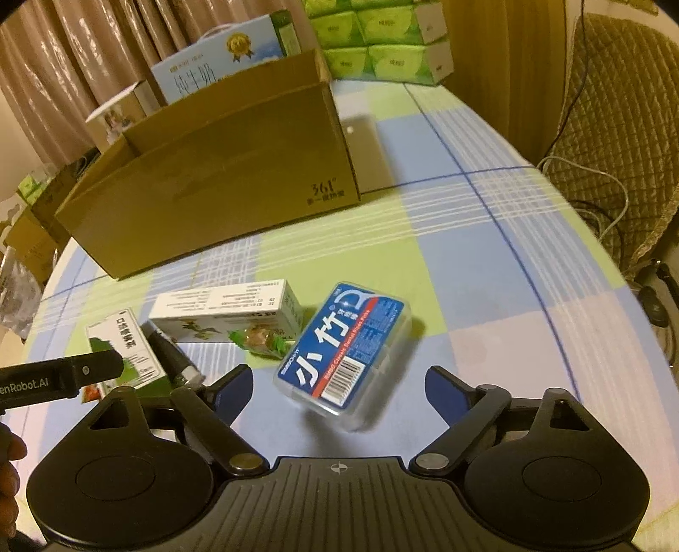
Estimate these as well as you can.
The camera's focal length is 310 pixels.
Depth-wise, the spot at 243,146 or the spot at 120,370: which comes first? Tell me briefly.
Should be the spot at 120,370.
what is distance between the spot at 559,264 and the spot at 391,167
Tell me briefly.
Around 8.1 inches.
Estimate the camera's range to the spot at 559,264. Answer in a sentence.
That's 8.1 inches.
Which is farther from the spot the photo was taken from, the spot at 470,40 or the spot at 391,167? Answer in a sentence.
The spot at 470,40 is farther.
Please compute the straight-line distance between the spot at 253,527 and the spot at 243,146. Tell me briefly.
roughly 10.3 inches
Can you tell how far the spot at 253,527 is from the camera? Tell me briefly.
Maybe 1.5 inches.
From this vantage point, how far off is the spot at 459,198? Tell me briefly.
Approximately 10.9 inches.
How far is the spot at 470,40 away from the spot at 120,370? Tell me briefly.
About 32.5 inches, straight-line.
